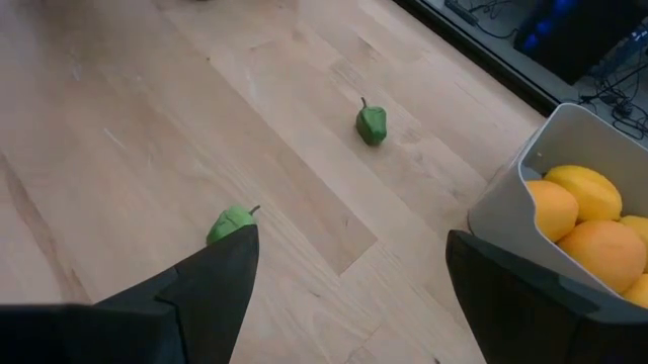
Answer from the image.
| the spot at (68, 59) camera distance (millimetres) | 312 |
| camera depth of the spot at (249, 106) (millimetres) | 325 |
| camera depth of the spot at (39, 31) (millimetres) | 323 |
| the spot at (21, 162) distance from the spot at (68, 59) (millimetres) | 120 |
| the spot at (151, 59) z-depth (millimetres) | 333 |
| viewer distance to the spot at (21, 162) (millimetres) | 252 |
| the spot at (19, 170) range from camera (millimetres) | 248 |
| the spot at (196, 134) z distance from camera (millimetres) | 296 |
